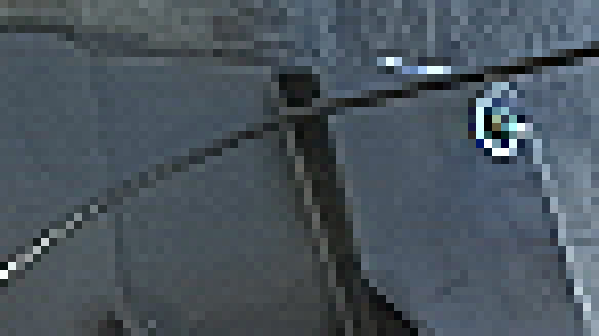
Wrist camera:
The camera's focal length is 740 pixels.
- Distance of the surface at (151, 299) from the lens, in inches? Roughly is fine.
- Maybe 19 inches.
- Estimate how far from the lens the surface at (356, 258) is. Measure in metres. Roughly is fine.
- I'd say 0.56 metres.
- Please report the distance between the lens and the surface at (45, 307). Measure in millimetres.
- Depth: 413 millimetres.
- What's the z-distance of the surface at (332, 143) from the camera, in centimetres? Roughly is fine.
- 59 centimetres, roughly.
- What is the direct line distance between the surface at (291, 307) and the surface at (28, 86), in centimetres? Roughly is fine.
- My estimate is 24 centimetres.
